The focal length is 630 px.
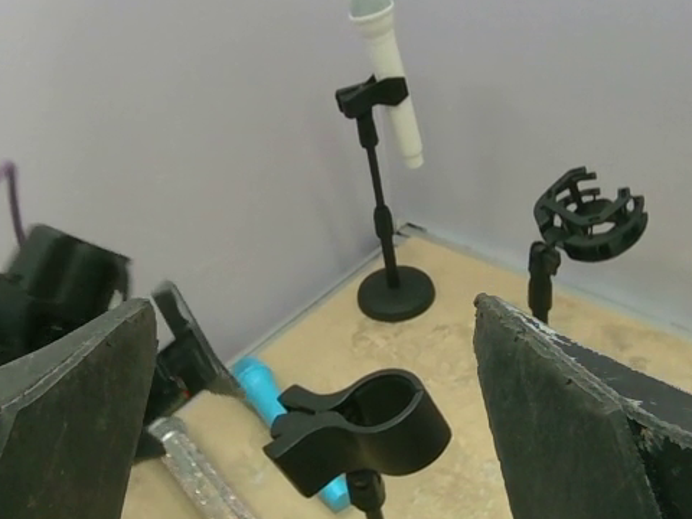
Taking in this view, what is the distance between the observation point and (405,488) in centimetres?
65.8

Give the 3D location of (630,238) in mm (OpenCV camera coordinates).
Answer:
(269, -20, 604)

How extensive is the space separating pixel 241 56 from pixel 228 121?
0.08 meters

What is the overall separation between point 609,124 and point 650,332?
10.01 inches

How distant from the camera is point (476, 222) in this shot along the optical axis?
94.4cm

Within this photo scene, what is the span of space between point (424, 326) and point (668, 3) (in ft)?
1.51

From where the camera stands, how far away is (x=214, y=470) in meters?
0.68

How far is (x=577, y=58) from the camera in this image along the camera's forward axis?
0.69m

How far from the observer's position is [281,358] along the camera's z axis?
0.84 metres

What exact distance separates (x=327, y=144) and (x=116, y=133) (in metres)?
0.33

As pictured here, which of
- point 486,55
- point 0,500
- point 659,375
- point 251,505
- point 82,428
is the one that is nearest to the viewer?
point 0,500

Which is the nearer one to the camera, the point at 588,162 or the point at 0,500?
the point at 0,500

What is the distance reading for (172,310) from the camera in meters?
0.51

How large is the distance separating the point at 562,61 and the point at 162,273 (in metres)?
0.54

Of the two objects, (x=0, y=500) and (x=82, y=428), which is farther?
(x=82, y=428)

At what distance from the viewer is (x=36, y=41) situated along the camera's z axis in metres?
0.60

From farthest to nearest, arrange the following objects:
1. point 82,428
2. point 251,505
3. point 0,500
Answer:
point 251,505 → point 82,428 → point 0,500

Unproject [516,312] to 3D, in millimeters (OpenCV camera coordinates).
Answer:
(35, 11, 130)

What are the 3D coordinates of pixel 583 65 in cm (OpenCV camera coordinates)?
(26.1, -21.4, 69.4)

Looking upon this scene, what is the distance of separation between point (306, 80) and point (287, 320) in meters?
0.35

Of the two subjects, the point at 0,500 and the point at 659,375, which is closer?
the point at 0,500

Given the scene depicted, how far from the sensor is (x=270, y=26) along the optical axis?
0.78 metres

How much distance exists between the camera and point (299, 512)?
25.82 inches
